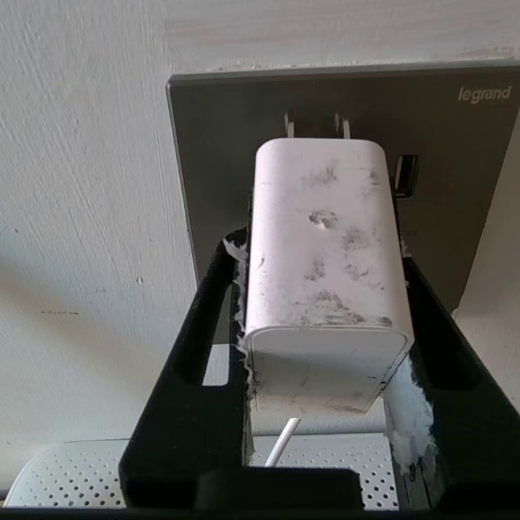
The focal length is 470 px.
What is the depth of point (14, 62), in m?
0.11
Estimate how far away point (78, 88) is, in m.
0.12
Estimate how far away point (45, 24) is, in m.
0.11
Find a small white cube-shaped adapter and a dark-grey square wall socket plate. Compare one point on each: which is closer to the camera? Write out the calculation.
Small white cube-shaped adapter: at (328, 340), depth ≈ 8.2 cm
Dark-grey square wall socket plate: at (437, 110), depth ≈ 11.5 cm
Comparison: 8.2 < 11.5
Closer: small white cube-shaped adapter
